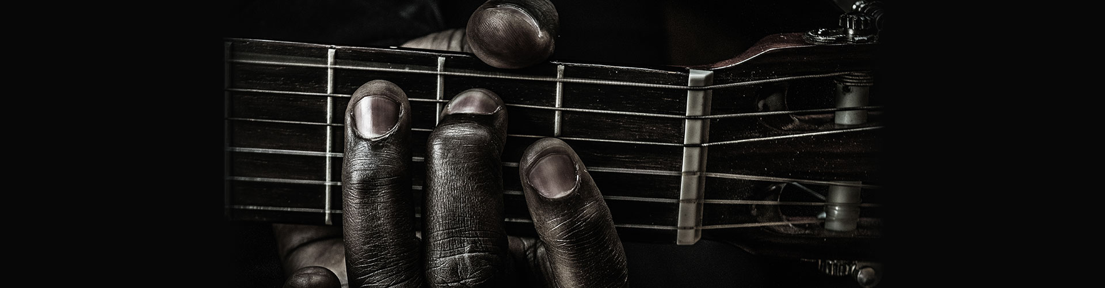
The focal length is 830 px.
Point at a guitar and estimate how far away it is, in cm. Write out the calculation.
Position in the image: (611, 116)
Edges: (230, 116), (876, 155)
Span in pixels = √((876 − 230)² + (155 − 116)²) = 647 px
Actual span ≈ 18.0 cm
Depth = focal length × actual span / span in pixels = 830 × 18.0 / 647 = 23.1 cm
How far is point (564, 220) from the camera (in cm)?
20.6
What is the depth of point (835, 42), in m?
0.228
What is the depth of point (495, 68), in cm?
22.0
